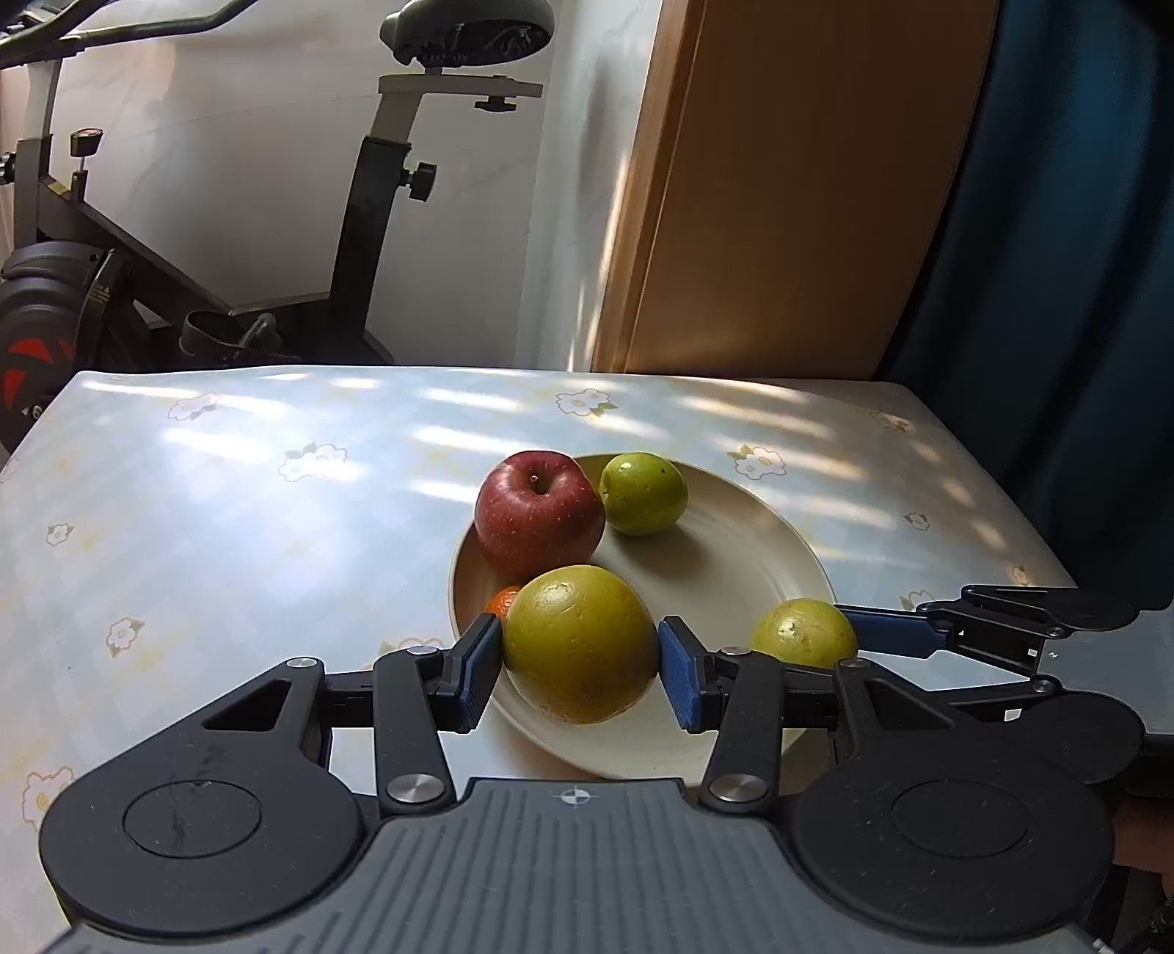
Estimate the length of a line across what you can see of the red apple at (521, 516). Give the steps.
Physical size ≈ 5.7 cm
Opposite edges: (476, 531), (597, 493)
Size in pixels = √((597 - 476)² + (531 - 493)²) = 127 px
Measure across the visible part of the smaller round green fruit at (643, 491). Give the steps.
Physical size ≈ 4.5 cm
Opposite edges: (634, 452), (654, 533)
Size in pixels = √((654 - 634)² + (533 - 452)²) = 83 px
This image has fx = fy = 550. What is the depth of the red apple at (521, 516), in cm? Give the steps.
Distance = focal length · physical size / size in pixels = 550 · 5.7 / 127 = 24.7 cm
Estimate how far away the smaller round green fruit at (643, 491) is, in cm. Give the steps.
Distance = focal length · physical size / size in pixels = 550 · 4.5 / 83 = 29.8 cm
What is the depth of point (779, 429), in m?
0.427
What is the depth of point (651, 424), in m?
0.403
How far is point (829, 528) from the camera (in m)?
0.347
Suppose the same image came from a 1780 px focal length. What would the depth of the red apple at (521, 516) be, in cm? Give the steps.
Distance = focal length · physical size / size in pixels = 1780 · 5.7 / 127 = 79.9 cm
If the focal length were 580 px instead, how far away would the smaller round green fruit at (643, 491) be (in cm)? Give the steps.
Distance = focal length · physical size / size in pixels = 580 · 4.5 / 83 = 31.4 cm
